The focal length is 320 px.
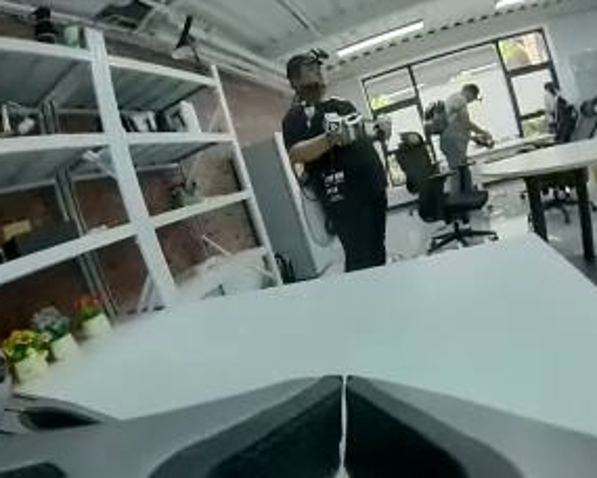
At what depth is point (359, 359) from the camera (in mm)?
334

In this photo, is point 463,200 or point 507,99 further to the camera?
point 507,99

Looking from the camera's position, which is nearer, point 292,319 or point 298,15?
point 292,319

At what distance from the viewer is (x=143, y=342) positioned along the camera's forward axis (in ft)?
2.008

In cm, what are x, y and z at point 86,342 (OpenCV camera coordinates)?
(-95.9, 46.6, 128.9)

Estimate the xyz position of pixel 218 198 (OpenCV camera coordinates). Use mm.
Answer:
(-513, -259, 2012)

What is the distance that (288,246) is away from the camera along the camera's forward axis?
3222 millimetres

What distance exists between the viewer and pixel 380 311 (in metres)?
0.424

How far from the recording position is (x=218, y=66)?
3209 millimetres

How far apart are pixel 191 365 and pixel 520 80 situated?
565.2 centimetres

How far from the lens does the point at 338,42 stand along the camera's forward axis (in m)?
3.904

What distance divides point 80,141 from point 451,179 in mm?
2720

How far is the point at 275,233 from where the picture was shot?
3240 millimetres

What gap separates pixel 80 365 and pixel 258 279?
85.70 inches

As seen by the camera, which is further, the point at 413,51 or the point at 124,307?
the point at 413,51

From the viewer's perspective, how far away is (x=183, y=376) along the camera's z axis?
0.430 metres

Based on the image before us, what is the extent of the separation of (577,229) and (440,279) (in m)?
2.590

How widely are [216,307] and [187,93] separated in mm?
2021

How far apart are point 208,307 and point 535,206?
171.2 centimetres

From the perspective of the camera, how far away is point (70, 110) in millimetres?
1723

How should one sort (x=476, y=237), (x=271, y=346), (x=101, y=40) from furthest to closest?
1. (x=476, y=237)
2. (x=101, y=40)
3. (x=271, y=346)

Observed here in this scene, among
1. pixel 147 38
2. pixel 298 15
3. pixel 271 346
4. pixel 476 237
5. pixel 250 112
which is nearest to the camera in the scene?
pixel 271 346

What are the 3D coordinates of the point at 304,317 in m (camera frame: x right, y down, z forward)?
(0.009, 0.124, 0.493)
